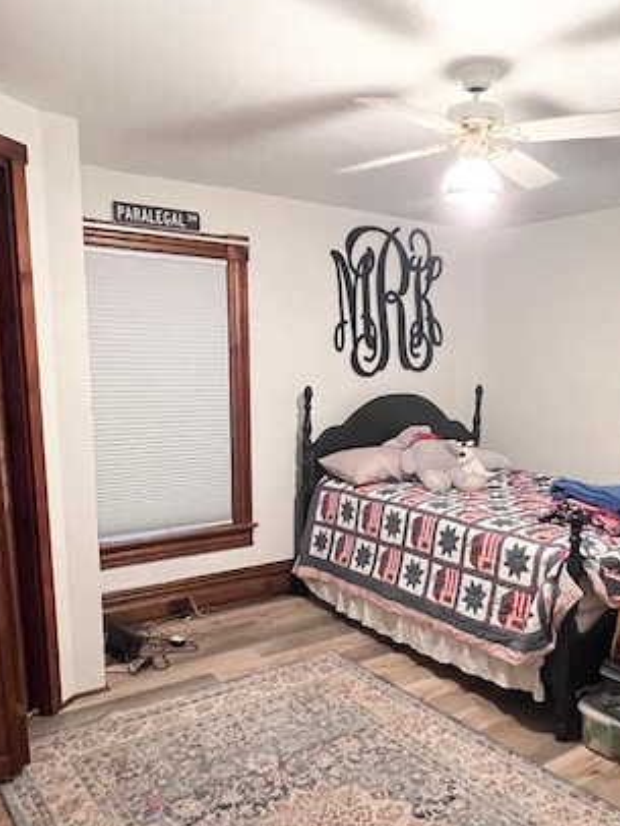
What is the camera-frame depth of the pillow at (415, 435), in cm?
454.7
